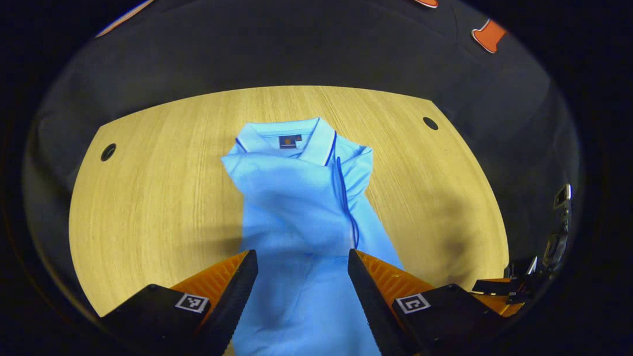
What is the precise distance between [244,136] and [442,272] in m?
0.462

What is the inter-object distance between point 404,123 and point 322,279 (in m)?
0.427

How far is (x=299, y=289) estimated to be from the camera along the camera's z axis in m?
0.198

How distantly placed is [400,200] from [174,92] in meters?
0.581

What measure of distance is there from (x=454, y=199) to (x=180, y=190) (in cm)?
53.6

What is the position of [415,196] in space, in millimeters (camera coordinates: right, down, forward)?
(183, 38, 309)

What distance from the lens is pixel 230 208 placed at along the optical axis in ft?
0.820

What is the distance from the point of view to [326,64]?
1.241 feet

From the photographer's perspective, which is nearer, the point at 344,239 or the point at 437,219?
the point at 344,239

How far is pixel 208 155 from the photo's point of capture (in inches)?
11.37

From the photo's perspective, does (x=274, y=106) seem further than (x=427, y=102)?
No

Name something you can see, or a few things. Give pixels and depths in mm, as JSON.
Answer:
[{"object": "wooden table", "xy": [153, 192], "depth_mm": 233}, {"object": "dark-piped collar", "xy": [319, 146], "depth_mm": 312}]

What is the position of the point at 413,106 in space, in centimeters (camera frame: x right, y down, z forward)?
(30.2, -25.2, 48.0)

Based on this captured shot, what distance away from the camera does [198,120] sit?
32.6cm

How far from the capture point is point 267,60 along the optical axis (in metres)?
0.334

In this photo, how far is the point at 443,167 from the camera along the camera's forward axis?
1.199ft

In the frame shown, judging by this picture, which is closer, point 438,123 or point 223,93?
point 223,93

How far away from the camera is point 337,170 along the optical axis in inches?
11.19
